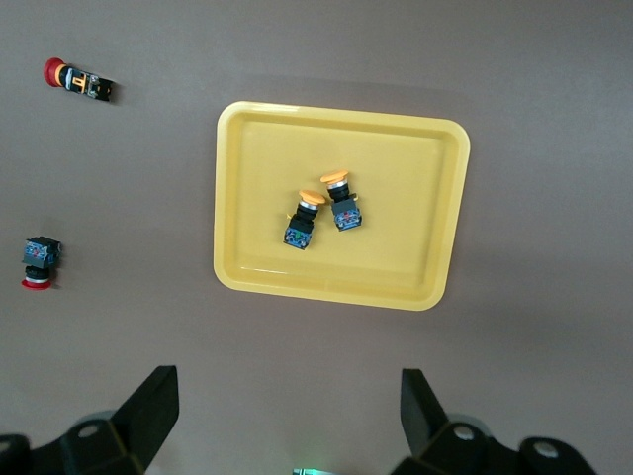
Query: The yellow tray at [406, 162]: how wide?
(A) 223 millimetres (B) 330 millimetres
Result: B
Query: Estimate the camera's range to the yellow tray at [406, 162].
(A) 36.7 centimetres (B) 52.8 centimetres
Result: B
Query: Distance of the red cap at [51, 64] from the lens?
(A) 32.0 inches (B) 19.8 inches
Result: B
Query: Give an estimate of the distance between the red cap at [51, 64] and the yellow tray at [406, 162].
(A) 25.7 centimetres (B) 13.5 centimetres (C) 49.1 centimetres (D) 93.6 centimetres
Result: C
